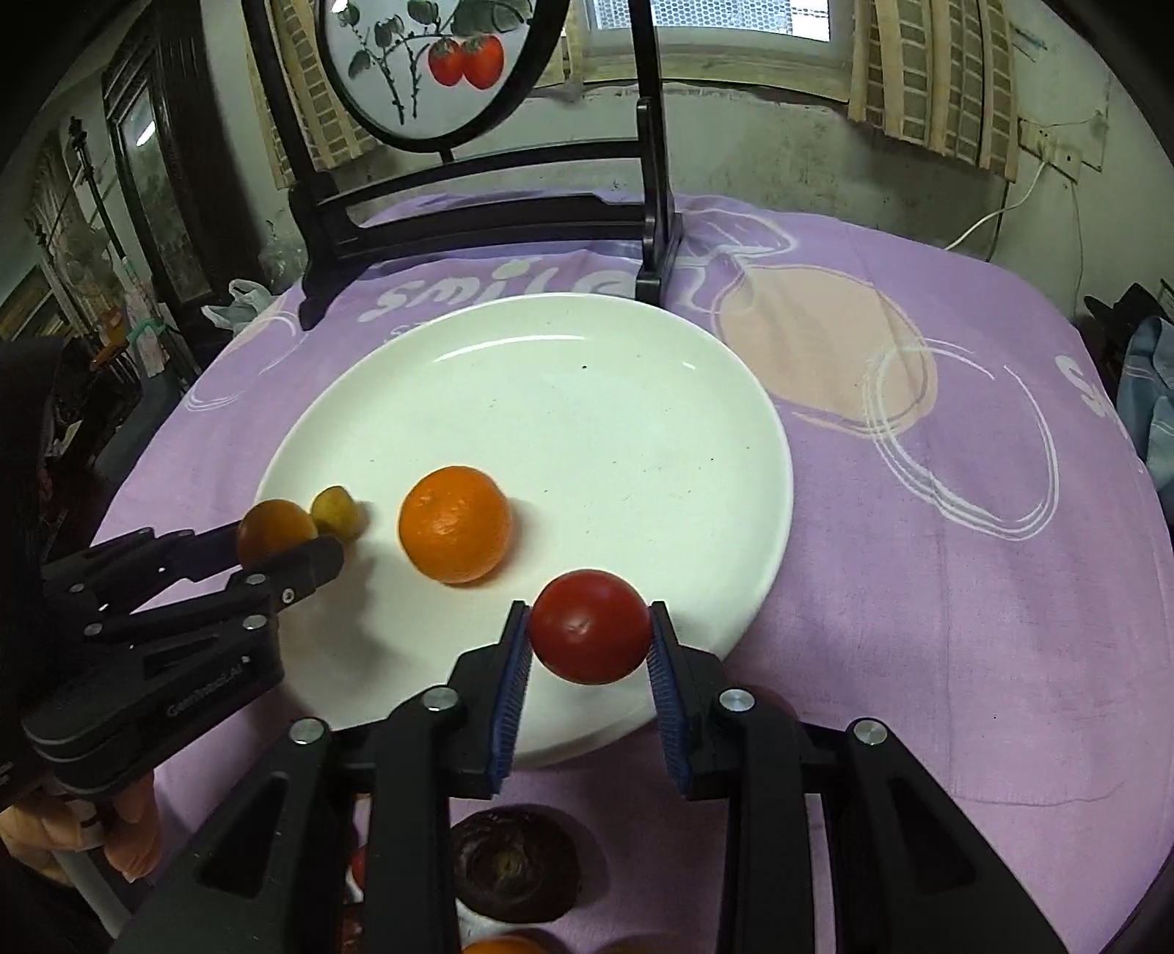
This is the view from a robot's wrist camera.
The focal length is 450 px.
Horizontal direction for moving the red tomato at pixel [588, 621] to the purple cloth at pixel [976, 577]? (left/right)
right
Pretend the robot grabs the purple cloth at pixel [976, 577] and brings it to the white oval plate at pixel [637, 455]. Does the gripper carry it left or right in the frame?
left
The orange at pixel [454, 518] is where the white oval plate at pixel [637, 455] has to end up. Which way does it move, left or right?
left
